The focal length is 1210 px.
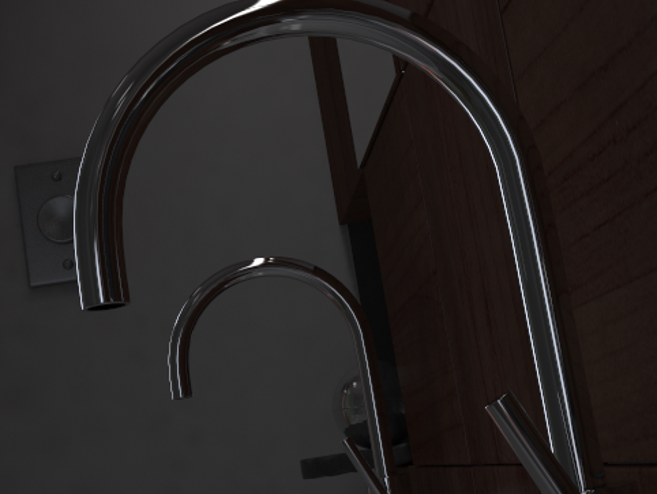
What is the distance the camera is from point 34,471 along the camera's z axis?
152 centimetres

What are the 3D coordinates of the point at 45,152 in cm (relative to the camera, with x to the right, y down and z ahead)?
(-37, -13, 160)

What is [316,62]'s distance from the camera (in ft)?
5.20

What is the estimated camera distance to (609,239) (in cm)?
54

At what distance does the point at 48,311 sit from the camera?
156cm

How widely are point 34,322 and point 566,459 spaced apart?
119cm

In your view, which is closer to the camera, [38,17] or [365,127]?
[365,127]

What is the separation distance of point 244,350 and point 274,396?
72 mm

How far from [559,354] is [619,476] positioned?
133 mm

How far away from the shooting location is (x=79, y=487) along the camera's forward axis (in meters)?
1.52

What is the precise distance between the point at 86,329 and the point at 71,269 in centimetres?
8

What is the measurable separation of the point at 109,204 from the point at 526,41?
0.85 ft

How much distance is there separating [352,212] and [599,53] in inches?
39.9

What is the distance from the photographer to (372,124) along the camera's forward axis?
3.78ft

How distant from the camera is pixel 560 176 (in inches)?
23.6

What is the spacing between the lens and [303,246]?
1.60 metres

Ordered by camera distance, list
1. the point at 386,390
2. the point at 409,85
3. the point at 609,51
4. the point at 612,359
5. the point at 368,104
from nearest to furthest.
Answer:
the point at 609,51, the point at 612,359, the point at 409,85, the point at 368,104, the point at 386,390

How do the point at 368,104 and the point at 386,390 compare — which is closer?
the point at 368,104

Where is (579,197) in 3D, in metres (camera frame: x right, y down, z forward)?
(0.12, -0.02, 0.57)

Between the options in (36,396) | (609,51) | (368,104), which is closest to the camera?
(609,51)

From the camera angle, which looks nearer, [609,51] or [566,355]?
[566,355]

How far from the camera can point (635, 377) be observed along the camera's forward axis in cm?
53

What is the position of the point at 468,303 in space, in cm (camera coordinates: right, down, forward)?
(10, 4, 86)
